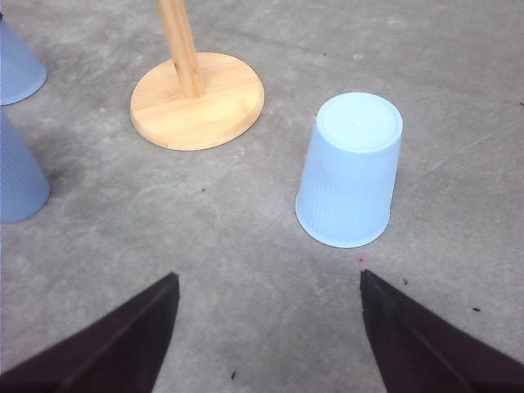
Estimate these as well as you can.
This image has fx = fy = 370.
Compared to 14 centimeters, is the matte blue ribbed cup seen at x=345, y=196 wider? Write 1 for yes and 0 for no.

0

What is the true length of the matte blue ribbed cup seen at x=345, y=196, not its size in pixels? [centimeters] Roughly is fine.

roughly 12 centimeters

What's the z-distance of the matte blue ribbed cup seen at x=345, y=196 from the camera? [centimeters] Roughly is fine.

roughly 27 centimeters

